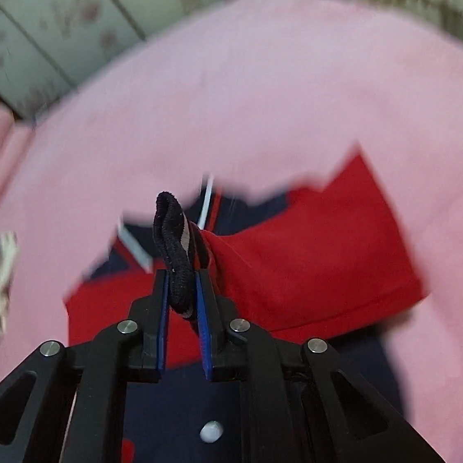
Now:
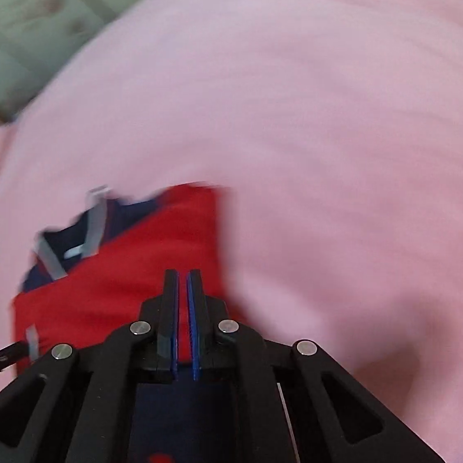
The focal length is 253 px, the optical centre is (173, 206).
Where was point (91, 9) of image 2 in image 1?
[127, 24]
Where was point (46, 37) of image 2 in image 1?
[78, 44]
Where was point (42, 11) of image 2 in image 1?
[79, 17]
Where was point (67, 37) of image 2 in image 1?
[99, 47]
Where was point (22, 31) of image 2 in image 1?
[56, 33]
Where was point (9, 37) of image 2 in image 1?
[42, 36]
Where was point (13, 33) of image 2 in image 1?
[46, 33]
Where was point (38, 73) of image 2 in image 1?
[64, 78]
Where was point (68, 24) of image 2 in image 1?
[102, 34]
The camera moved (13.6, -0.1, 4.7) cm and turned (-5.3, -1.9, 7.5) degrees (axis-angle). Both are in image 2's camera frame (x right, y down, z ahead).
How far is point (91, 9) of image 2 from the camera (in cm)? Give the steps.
Same point in image 1: (127, 24)
Lens distortion: too large to triangulate
Depth: about 152.0 cm
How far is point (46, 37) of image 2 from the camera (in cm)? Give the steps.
Same point in image 1: (78, 44)
Lens distortion: too large to triangulate
Depth: about 162.9 cm
